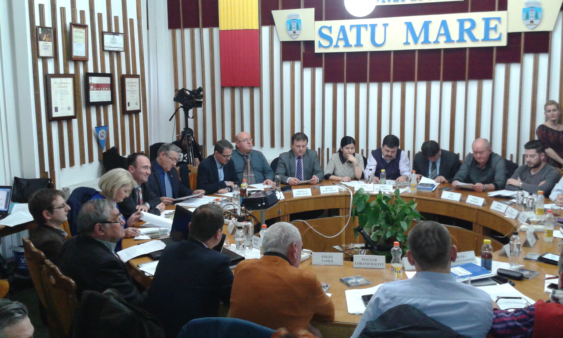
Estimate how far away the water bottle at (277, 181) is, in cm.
563.5
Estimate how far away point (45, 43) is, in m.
5.138
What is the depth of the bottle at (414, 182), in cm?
540.0
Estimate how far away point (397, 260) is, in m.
2.837
